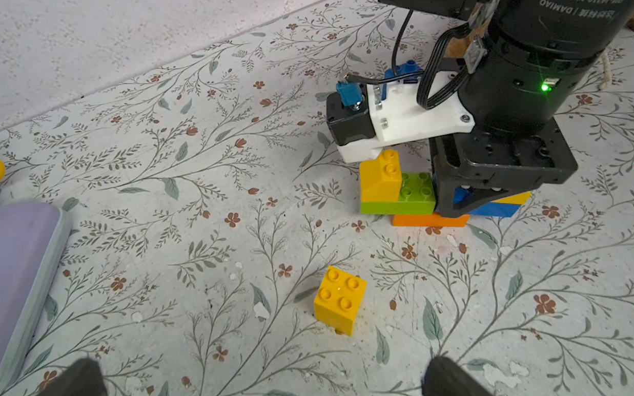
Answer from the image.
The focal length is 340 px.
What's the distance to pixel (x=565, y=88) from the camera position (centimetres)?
21.0 cm
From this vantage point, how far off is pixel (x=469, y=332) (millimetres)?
289 mm
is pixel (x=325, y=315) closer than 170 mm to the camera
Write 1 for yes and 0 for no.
0
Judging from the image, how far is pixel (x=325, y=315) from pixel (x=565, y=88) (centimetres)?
20.8 cm
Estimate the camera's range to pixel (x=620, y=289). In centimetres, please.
30.5 cm
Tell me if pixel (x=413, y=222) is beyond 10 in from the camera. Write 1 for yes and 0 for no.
1
